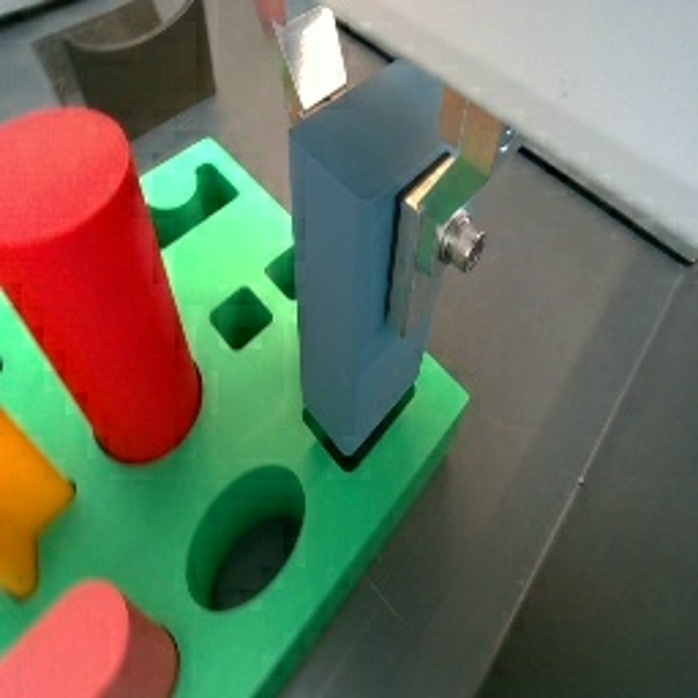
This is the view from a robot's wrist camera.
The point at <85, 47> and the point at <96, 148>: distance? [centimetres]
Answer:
26.0 cm
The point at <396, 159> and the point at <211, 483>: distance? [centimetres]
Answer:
13.3 cm
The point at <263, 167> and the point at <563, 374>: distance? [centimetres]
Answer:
27.0 cm
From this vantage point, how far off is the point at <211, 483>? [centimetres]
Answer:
19.0 cm
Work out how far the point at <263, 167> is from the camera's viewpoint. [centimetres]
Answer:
37.4 cm
